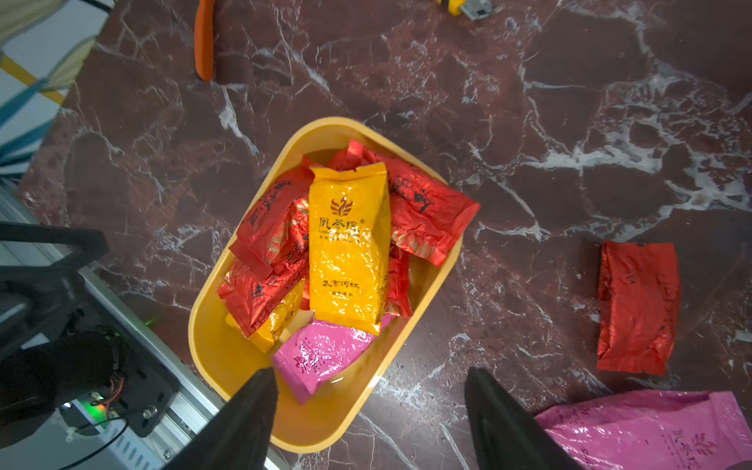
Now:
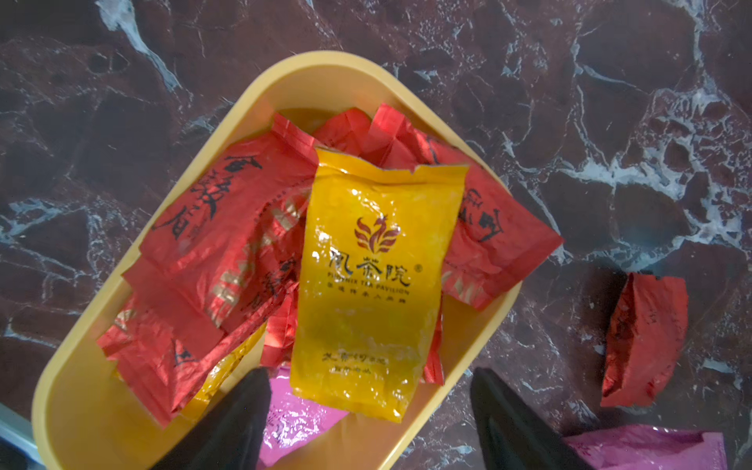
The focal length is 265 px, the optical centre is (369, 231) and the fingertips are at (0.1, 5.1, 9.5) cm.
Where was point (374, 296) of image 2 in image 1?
[343, 240]
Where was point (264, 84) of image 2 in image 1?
[293, 142]
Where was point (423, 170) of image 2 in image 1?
[361, 169]
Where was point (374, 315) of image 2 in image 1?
[345, 253]
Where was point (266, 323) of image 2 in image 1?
[300, 279]
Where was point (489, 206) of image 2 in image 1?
[418, 187]
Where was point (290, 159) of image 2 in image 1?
[307, 179]
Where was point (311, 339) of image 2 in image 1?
[316, 272]
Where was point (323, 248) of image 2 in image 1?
[316, 217]
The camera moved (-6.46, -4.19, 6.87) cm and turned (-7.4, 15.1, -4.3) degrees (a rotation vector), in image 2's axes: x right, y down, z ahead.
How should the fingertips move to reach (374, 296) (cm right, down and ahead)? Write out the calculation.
Same point in image 1: (343, 240)
Lens distortion: small
Corrected for the turn = (343, 240) rotated by (7.4, -15.1, 4.3) degrees = (269, 200)
Shift in x = 269 - 374 = -105 px
Pixels from centre = 269 - 369 = -100 px
Depth = (focal length × move right - pixels from centre × move ahead) / shift = (265 × (-6.46) - (-100) × 6.87) / (-105) = (-1711.9 - (-687)) / (-105) = -1024.9 / (-105) = 9.8 cm
Right of the camera ≈ 0.2 cm
Down from the camera ≈ 2.2 cm
Offset = (right, down, depth) - fingertips = (0.2, 2.2, 9.8) - (0.1, 5.1, 9.5) = (0.1, -2.9, 0.3) cm
Between the fingers? no
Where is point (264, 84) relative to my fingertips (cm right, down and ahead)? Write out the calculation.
Same point in image 1: (293, 142)
Lens distortion: small
Corrected for the turn = (293, 142) rotated by (7.4, -15.1, 4.3) degrees = (212, 78)
Shift in x = 212 - 264 = -52 px
Pixels from centre = 212 - 369 = -157 px
Depth = (focal length × move right - pixels from centre × move ahead) / shift = (265 × (-6.46) - (-157) × 6.87) / (-52) = (-1711.9 - (-1078.59)) / (-52) = -633.31 / (-52) = 12.2 cm
Right of the camera ≈ -4.8 cm
Down from the camera ≈ -6.4 cm
Offset = (right, down, depth) - fingertips = (-4.8, -6.4, 12.2) - (0.1, 5.1, 9.5) = (-4.9, -11.5, 2.7) cm
Between the fingers? no
